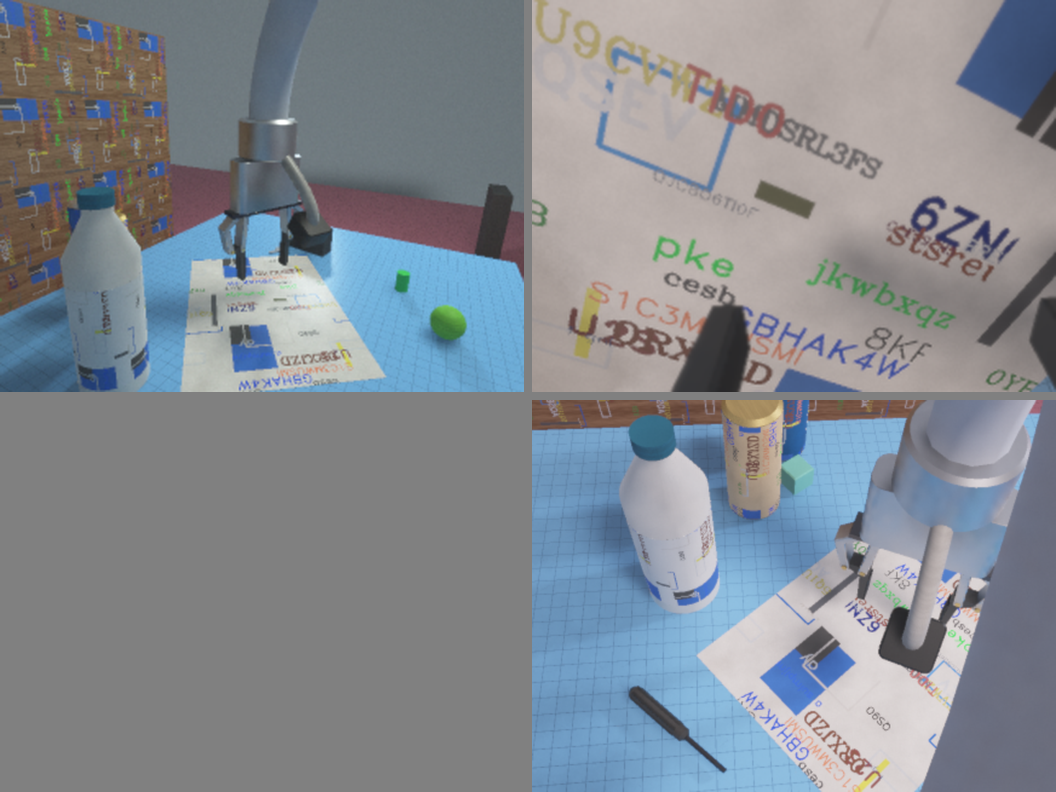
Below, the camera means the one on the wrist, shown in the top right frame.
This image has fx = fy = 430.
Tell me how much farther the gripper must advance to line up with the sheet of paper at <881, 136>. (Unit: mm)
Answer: Around 52 mm
